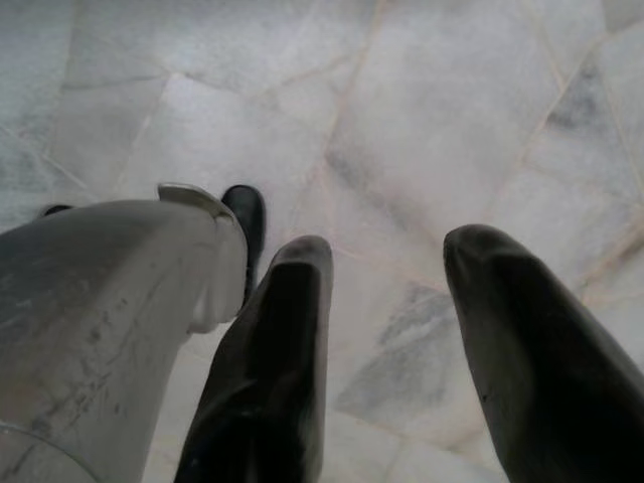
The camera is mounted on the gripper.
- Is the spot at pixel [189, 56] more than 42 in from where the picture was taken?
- No
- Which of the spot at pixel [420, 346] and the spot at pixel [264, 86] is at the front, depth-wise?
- The spot at pixel [264, 86], I think.
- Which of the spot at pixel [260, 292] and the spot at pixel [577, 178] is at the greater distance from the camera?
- Looks like the spot at pixel [577, 178].
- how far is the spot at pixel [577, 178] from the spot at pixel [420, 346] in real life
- ~14 in
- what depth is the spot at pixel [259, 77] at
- It's 22 in away.
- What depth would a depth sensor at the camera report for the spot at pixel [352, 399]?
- Roughly 26 in.
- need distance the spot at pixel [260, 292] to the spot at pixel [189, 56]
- ~23 in
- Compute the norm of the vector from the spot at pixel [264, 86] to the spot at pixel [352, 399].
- Approximately 20 in.
